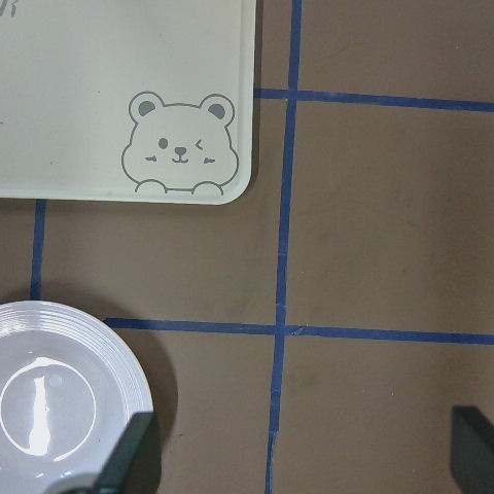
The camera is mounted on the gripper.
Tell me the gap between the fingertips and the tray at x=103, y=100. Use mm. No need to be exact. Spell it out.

Four hundred sixteen millimetres.

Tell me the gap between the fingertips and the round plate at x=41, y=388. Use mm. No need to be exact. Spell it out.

Three hundred ninety-six millimetres.

